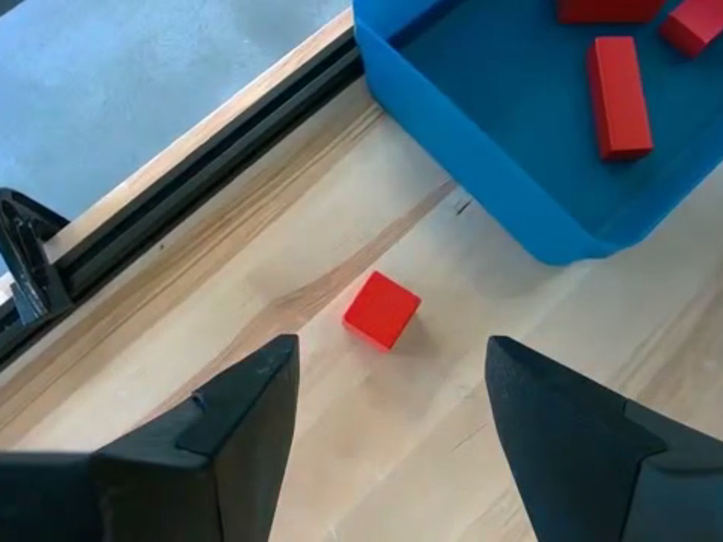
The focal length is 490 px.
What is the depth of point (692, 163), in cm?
27.2
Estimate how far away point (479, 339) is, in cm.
26.8
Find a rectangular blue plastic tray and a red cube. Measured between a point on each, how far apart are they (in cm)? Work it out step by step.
Rectangular blue plastic tray: pixel (472, 60), depth ~ 30.9 cm
Red cube: pixel (381, 309), depth ~ 24.3 cm
Gap across the image ~ 16.5 cm
Depth gap = 30.9 - 24.3 = 6.6 cm
Distance = sqrt(gap across the image**2 + depth gap**2) = sqrt(16.5**2 + 6.6**2) = 17.8 cm
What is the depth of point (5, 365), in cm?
26.4
